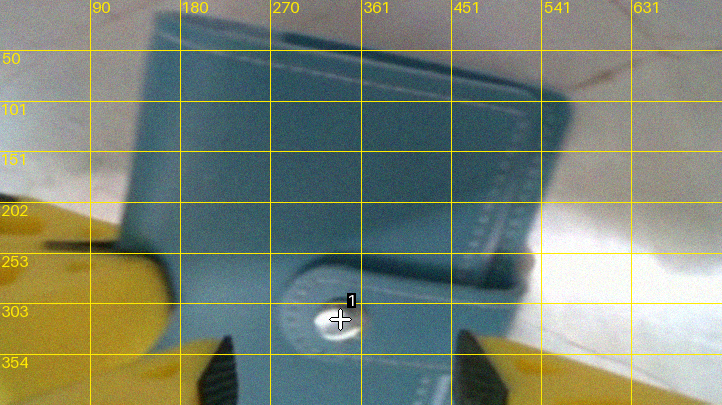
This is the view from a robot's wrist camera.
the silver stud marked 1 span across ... 1.0 centimeters
